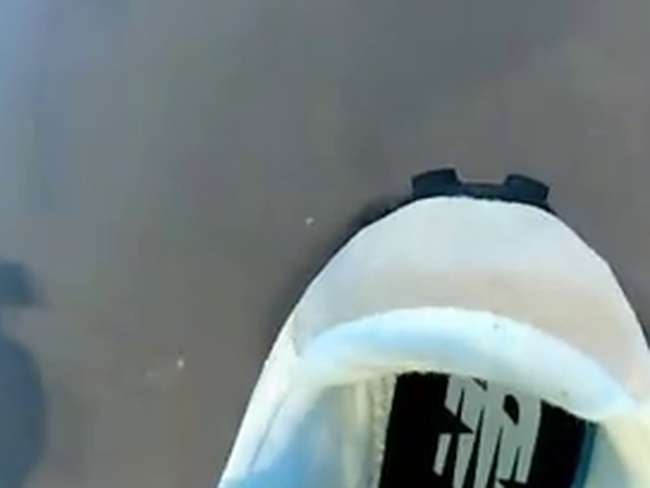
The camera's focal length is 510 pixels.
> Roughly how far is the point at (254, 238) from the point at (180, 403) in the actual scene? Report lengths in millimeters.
74 mm.
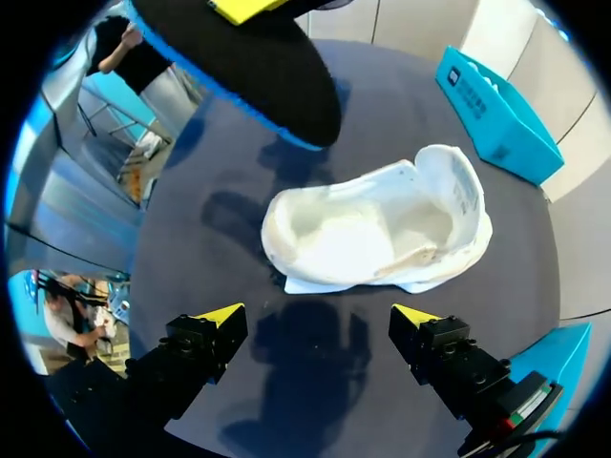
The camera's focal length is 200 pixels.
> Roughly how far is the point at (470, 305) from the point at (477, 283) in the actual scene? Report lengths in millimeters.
37 mm.
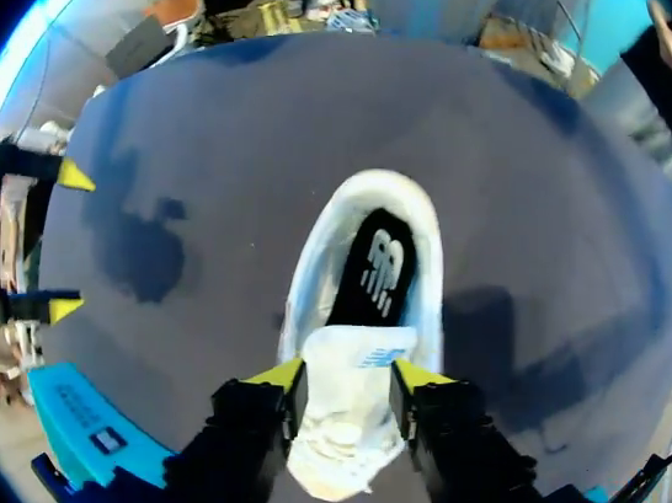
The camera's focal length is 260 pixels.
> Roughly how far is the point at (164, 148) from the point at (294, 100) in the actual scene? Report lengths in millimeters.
197 mm.
